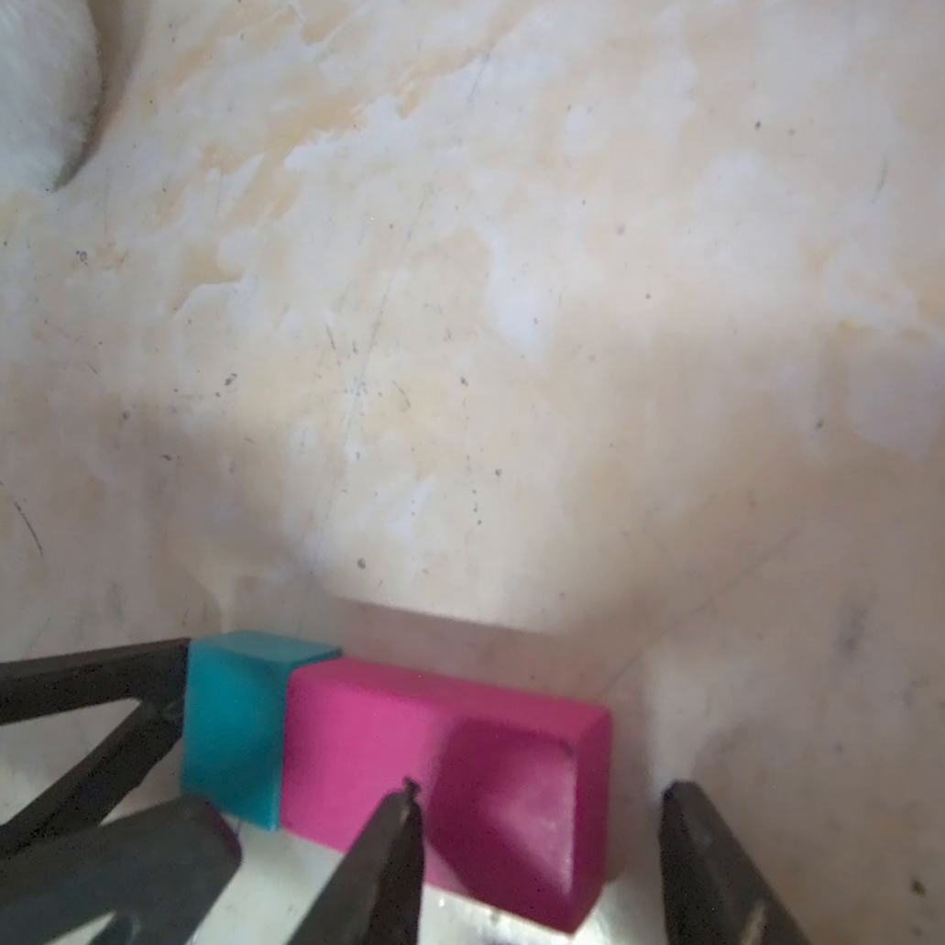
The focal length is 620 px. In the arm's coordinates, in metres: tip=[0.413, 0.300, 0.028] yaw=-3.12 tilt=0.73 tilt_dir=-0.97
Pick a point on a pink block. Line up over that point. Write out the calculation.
Pink block: pixel (500, 752)
Going straight down, the gripper lands at: (534, 843)
Gap right in the picture ≈ -0.005 m
Gap up in the picture ≈ 0.012 m
Picture right, in the arm's axes = (cos(yaw), sin(yaw)) = (cos(-3.12), sin(-3.12)) = (-1.000, -0.022)
Picture up, in the arm's axes = (-sin(yaw), cos(yaw)) = (0.022, -1.000)
Move = gap right · picture right + gap up · picture up = -0.005 · (-1.000, -0.022) + 0.012 · (0.022, -1.000) = (0.005, -0.012) m
Target = tip + move = (0.413, 0.300) + (0.005, -0.012) = (0.418, 0.288) m
Length of the move = √(0.005² + (-0.012)²) = 0.013 m
Already lined up (within 0.02 m)? 0.013 < 0.02, so yes
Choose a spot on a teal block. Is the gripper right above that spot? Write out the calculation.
Teal block: pixel (244, 664)
Going straight down, the gripper lands at: (534, 843)
Gap right in the picture ≈ -0.062 m
Gap up in the picture ≈ 0.021 m
Picture right, in the arm's axes = (cos(yaw), sin(yaw)) = (cos(-3.12), sin(-3.12)) = (-1.000, -0.022)
Picture up, in the arm's axes = (-sin(yaw), cos(yaw)) = (0.022, -1.000)
Move = gap right · picture right + gap up · picture up = -0.062 · (-1.000, -0.022) + 0.021 · (0.022, -1.000) = (0.062, -0.020) m
Target = tip + move = (0.413, 0.300) + (0.062, -0.020) = (0.475, 0.280) m
Length of the move = √(0.062² + (-0.020)²) = 0.065 m
Lined up (within 0.02 m)? 0.065 ≥ 0.02, so no
